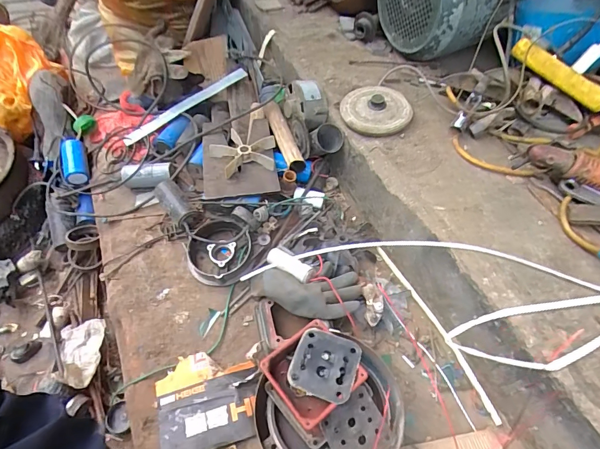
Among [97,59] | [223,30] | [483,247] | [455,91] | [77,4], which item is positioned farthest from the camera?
[77,4]

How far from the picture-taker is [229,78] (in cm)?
99.6

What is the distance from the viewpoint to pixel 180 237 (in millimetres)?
787

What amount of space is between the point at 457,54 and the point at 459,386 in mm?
673

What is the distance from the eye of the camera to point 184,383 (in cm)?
61.5

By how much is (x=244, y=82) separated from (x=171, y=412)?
2.674 feet

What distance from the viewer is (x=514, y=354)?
511 millimetres

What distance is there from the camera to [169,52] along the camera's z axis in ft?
3.239

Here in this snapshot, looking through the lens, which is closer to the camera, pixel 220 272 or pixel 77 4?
pixel 220 272

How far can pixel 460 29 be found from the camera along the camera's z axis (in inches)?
30.23

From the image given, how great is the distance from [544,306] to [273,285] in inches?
15.54

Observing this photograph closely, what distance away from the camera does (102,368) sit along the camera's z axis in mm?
779

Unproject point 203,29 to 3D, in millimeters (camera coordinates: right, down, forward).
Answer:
(-370, -751, 1466)

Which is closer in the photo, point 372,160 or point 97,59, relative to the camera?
point 372,160

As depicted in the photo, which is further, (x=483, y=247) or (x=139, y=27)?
(x=139, y=27)

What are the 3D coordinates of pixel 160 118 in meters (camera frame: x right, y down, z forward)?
(-0.358, -0.273, 0.981)

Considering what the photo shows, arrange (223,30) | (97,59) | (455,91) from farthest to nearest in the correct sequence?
(97,59) > (223,30) > (455,91)

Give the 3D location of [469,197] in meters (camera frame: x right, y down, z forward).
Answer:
(0.285, -0.045, 0.643)

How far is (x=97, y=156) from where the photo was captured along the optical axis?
1001mm

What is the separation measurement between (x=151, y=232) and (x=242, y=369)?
0.370 metres

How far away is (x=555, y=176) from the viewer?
65.9 centimetres

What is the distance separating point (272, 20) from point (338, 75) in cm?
40.3

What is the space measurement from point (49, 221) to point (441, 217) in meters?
0.926
